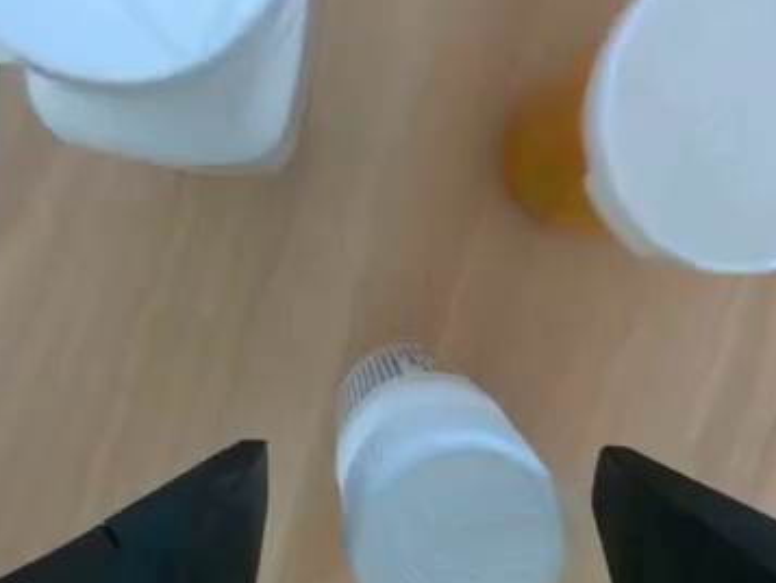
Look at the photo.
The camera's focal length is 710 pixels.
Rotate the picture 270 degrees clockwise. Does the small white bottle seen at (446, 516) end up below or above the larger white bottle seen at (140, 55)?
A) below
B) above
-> B) above
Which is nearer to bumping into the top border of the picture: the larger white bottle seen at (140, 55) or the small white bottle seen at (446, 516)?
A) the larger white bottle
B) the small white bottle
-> A) the larger white bottle
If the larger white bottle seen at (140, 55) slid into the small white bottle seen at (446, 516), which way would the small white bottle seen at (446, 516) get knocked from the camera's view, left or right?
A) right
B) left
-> A) right
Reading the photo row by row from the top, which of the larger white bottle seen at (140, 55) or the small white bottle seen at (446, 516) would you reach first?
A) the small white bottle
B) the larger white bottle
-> B) the larger white bottle
